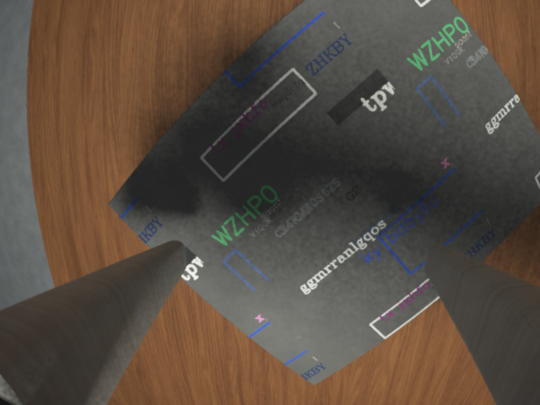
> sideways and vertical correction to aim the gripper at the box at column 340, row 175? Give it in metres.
0.020 meters right / 0.027 meters up.
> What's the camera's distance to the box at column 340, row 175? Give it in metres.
Around 0.187 meters.
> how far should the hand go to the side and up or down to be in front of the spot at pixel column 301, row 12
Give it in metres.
0.003 meters left / 0.123 meters up.
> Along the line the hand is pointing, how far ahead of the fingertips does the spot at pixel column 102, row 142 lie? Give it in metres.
Around 0.138 meters.
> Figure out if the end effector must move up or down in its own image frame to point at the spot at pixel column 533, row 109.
Up.
